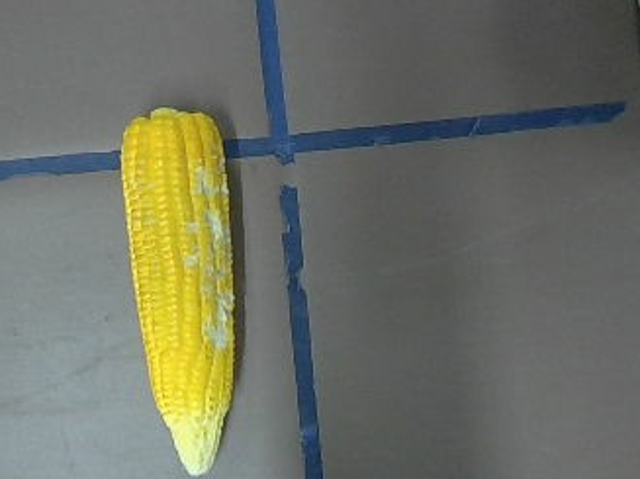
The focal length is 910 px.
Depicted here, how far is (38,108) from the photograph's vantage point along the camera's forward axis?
480 millimetres

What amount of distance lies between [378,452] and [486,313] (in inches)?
3.83

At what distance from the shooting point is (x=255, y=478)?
1.617 ft

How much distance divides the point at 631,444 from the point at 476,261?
136 millimetres

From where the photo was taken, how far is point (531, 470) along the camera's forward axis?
503mm

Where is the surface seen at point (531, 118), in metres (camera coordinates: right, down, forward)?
(0.114, -0.065, 0.499)

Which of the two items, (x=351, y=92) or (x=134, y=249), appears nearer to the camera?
(x=134, y=249)

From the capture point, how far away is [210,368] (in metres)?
0.451

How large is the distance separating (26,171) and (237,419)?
17.5cm

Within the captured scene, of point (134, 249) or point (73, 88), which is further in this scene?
point (73, 88)

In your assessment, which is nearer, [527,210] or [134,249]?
[134,249]

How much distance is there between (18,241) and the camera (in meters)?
0.480

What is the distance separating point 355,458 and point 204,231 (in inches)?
6.11

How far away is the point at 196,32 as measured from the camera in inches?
19.09

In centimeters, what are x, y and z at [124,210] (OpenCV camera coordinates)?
(-10.5, -1.6, 48.5)

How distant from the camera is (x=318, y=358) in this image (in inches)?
19.45

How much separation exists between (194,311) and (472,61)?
0.657ft

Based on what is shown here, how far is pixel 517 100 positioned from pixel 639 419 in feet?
0.622

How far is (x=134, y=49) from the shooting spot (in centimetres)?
48.3

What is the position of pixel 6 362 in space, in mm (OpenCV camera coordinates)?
(-169, 67, 481)

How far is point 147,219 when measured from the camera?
17.45 inches
